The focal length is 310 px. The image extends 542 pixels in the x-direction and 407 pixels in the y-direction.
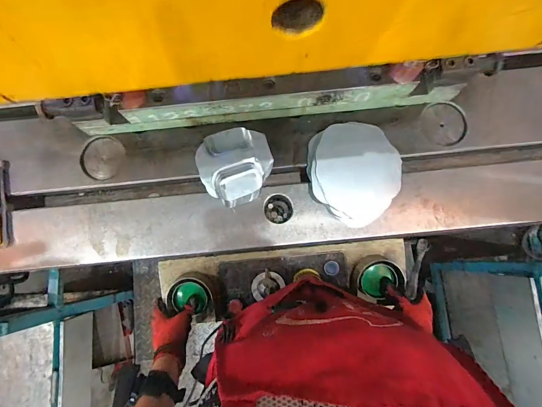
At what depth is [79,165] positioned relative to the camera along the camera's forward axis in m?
0.58

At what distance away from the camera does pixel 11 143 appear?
587mm

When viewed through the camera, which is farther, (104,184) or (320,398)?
(104,184)

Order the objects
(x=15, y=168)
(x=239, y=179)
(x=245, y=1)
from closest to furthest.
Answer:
(x=245, y=1) < (x=239, y=179) < (x=15, y=168)

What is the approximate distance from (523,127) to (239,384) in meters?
0.67

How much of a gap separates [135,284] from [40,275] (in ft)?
1.63

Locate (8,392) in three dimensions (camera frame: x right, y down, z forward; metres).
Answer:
(-0.733, 0.526, 0.842)

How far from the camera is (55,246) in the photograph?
56.2cm

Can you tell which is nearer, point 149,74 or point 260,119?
point 149,74

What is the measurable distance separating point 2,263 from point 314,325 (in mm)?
578

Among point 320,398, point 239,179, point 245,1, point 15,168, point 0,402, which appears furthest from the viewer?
point 0,402

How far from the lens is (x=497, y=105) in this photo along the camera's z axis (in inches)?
23.18

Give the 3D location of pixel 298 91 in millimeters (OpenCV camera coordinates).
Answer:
(44, -184, 520)

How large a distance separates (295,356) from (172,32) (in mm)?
250

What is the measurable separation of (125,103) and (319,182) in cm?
34.7

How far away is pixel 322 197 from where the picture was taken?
1.796ft

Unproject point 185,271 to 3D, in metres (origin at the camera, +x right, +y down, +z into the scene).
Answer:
(-0.174, 0.138, 0.630)

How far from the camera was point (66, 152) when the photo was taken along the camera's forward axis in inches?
23.05

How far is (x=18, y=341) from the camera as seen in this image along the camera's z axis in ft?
2.78

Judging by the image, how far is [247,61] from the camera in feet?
0.56

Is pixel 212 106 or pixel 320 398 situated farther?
pixel 212 106

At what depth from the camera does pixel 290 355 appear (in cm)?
26.7

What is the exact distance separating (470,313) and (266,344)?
4.430ft
